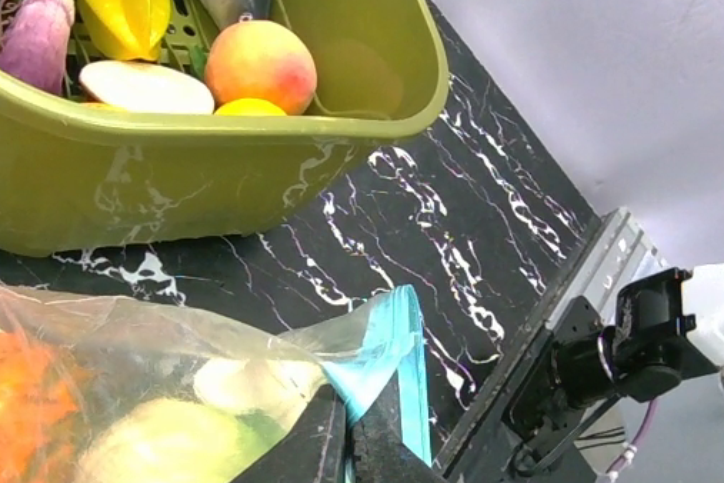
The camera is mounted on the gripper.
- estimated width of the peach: 70 mm
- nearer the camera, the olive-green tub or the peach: the olive-green tub
